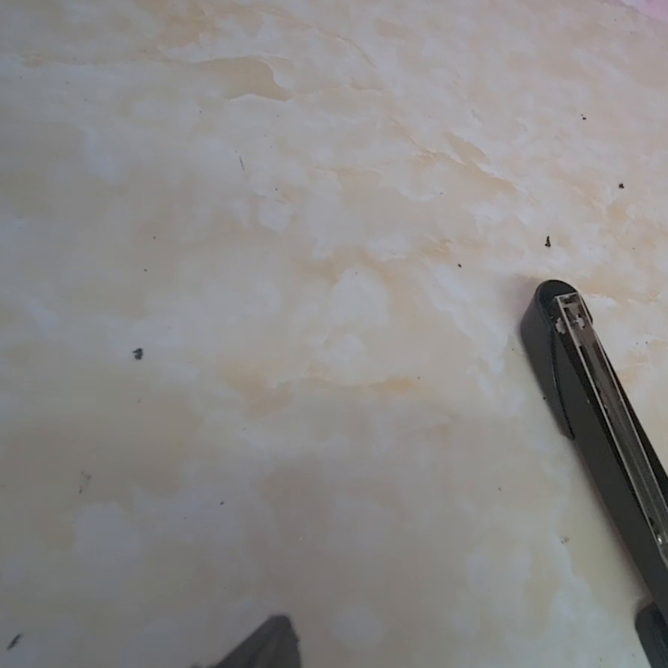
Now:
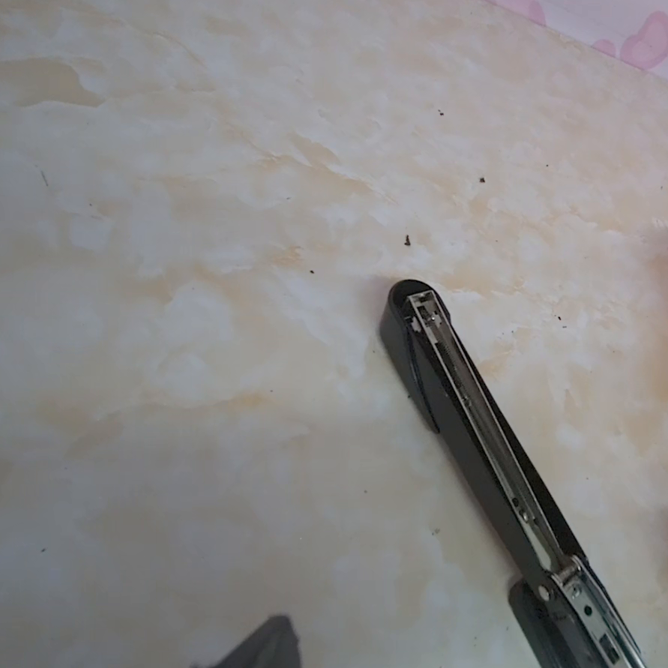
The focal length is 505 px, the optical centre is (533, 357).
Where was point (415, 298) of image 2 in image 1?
[561, 299]
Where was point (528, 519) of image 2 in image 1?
[662, 542]
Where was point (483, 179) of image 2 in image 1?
[622, 185]
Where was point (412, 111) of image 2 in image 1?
[557, 114]
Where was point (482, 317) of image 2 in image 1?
[617, 325]
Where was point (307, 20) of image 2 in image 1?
[465, 25]
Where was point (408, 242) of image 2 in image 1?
[549, 243]
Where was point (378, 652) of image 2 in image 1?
[505, 656]
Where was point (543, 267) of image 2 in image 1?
out of view
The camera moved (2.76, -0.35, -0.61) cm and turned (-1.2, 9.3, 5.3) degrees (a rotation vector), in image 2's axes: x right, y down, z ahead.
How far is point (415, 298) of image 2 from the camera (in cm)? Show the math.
In image 1: (561, 299)
Lens distortion: small
Corrected for the turn = (561, 299) rotated by (1.2, -9.3, -5.3) degrees = (473, 289)
Disparity in x = 473 - 415 = 58 px
Pixels from centre = 473 - 533 = -60 px
Depth = (focal length * move right - pixels from centre * move ahead) / disparity = (505 * 2.76 - (-60) * (-0.61)) / 58 = (1393.8 - 36.6) / 58 = 1357.2 / 58 = 23.4 cm
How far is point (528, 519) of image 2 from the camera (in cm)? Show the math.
In image 1: (662, 542)
Lens distortion: small, but non-square pixels can throw off triangulation
Estimated depth ≈ 21.5 cm
